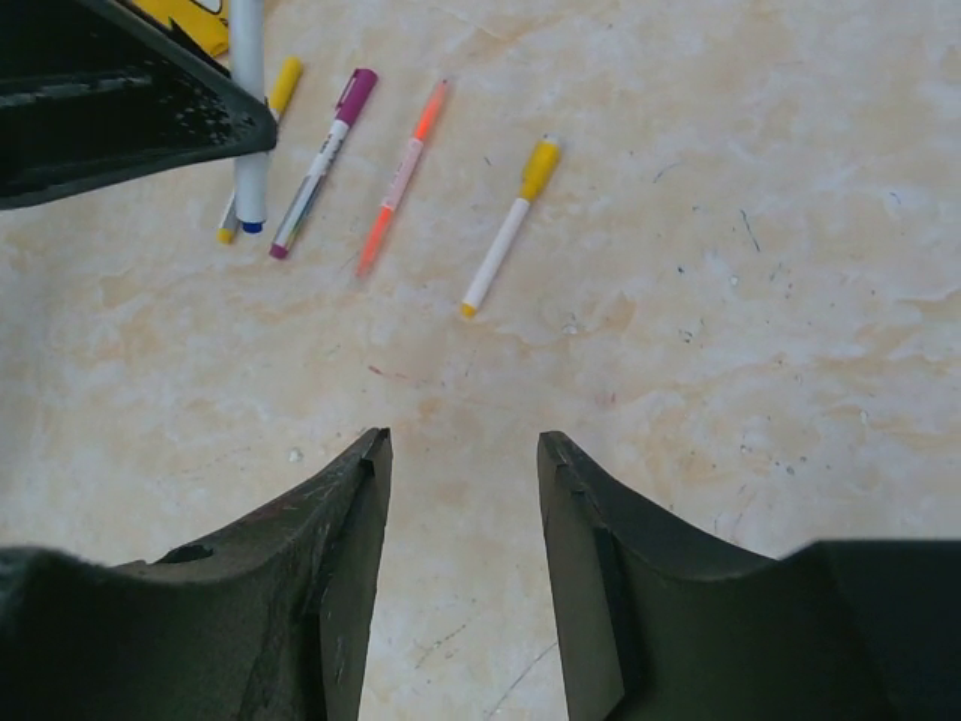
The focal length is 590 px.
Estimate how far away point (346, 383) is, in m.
0.339
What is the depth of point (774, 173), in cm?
29.8
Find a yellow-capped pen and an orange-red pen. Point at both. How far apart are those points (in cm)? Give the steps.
Yellow-capped pen: pixel (545, 156), depth ≈ 32.6 cm
Orange-red pen: pixel (415, 146), depth ≈ 36.1 cm
Offset across the image ≈ 7.9 cm
Depth offset = 36.1 − 32.6 = 3.5 cm
Distance = √(offset across the image² + depth offset²) = √(7.9² + 3.5²) = 8.6 cm
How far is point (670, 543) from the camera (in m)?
0.082
